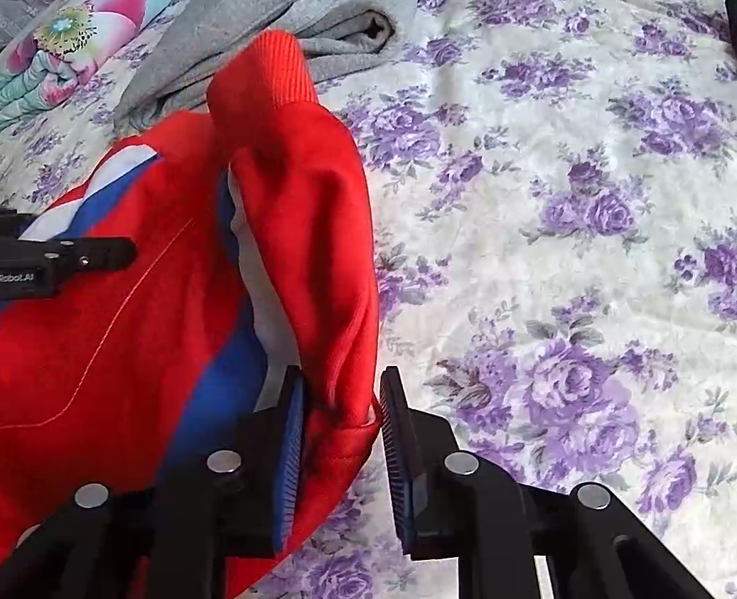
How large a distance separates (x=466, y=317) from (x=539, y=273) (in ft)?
0.109

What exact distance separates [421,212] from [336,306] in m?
0.090

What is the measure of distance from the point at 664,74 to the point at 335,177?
0.743 ft

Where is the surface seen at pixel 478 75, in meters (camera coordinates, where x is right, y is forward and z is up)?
(0.067, 0.230, 0.131)

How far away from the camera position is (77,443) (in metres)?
0.144

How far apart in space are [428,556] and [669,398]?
0.332 feet

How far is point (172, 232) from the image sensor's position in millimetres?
183

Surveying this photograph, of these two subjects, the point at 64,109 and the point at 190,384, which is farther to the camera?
the point at 64,109

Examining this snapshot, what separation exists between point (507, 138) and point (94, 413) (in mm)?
225

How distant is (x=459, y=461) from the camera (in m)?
0.079

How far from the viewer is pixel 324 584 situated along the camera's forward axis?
0.116 metres

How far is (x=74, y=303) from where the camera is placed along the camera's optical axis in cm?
17.2

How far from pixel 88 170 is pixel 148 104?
8.6 centimetres

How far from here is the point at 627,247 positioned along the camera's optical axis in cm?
14.9

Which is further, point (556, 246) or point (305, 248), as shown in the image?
point (556, 246)

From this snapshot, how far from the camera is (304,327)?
0.368 ft

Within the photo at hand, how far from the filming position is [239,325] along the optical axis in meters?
0.154

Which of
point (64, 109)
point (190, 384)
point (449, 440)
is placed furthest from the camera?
point (64, 109)

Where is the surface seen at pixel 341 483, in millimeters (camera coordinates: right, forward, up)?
(-7, 113, -51)

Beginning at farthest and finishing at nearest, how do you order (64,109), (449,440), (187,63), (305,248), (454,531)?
(64,109)
(187,63)
(305,248)
(449,440)
(454,531)

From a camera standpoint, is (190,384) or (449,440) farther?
(190,384)

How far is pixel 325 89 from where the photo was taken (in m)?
0.254

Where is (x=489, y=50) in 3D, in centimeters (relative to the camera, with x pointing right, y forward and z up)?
(8.0, 24.2, 15.8)
